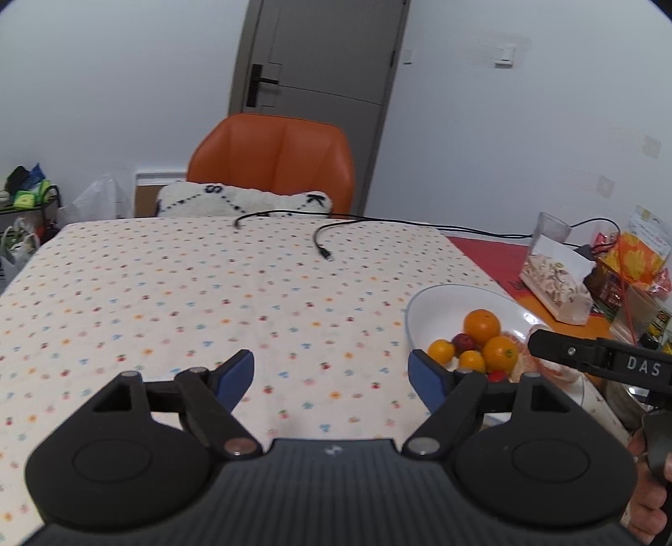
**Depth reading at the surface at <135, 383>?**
8.0 cm.

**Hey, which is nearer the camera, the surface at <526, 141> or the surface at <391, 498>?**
The surface at <391, 498>.

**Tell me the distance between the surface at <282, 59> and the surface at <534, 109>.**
121.7 cm.

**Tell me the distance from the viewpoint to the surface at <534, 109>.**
76.5 cm.

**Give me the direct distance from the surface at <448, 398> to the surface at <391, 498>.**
4.3 cm.

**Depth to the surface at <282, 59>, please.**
129.9 cm.

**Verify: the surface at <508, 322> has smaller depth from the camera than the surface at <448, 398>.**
No.

